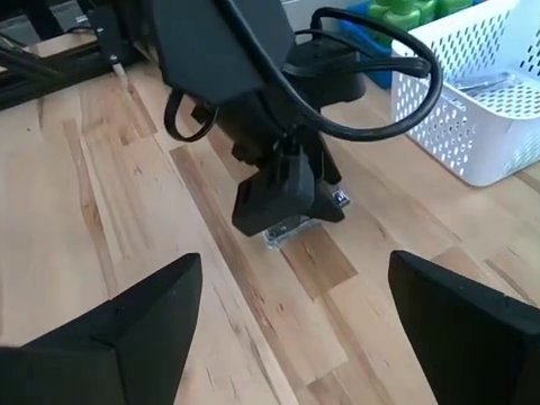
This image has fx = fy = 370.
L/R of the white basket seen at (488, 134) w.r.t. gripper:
Right
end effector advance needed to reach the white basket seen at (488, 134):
182 millimetres
